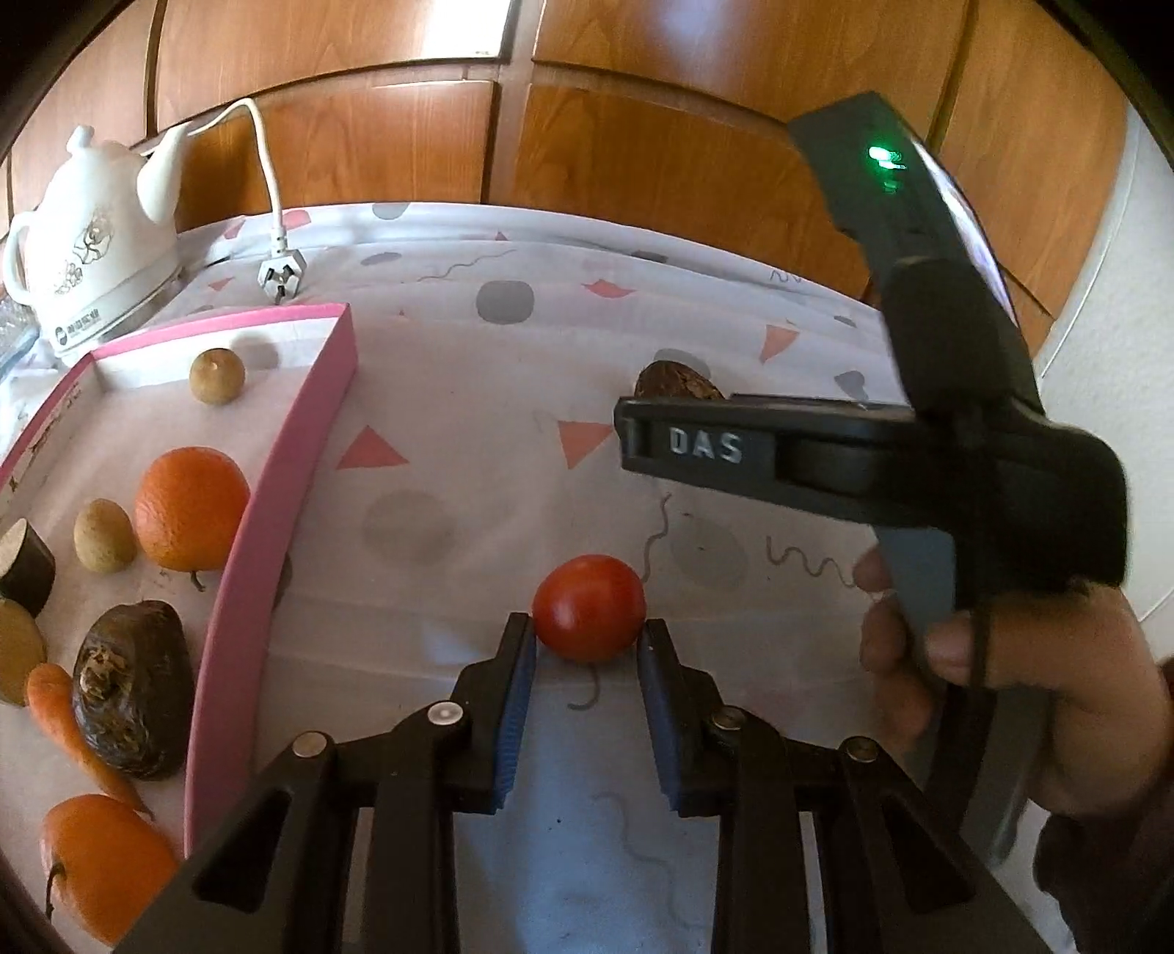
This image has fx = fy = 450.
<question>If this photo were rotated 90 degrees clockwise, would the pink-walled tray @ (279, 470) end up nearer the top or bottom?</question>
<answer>Top</answer>
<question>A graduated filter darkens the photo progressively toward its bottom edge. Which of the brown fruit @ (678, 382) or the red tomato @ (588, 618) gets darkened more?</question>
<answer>The red tomato</answer>
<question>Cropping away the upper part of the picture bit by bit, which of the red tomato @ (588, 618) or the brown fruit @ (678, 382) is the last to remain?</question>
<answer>The red tomato</answer>
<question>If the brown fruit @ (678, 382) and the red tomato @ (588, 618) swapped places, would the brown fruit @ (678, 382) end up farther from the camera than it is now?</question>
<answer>No</answer>
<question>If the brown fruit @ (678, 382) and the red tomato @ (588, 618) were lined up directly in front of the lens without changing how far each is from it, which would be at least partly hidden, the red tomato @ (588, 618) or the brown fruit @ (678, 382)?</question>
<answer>The brown fruit</answer>
